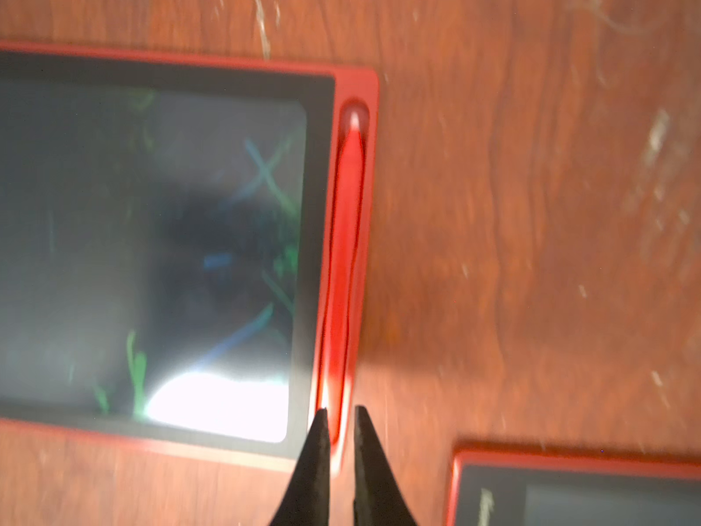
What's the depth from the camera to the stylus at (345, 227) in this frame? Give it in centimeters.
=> 10.7
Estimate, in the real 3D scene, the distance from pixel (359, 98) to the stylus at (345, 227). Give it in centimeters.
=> 4.2
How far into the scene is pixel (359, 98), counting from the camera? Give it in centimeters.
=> 10.2
